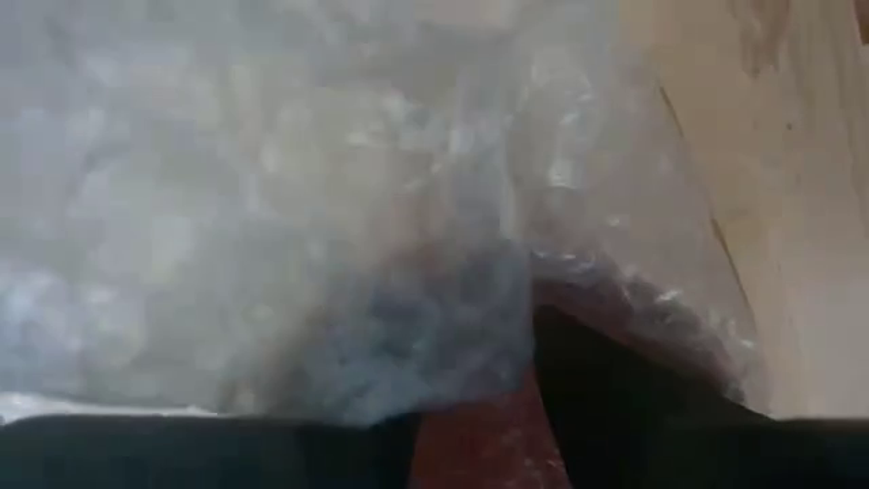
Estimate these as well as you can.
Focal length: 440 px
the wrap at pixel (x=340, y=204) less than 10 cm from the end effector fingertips Yes
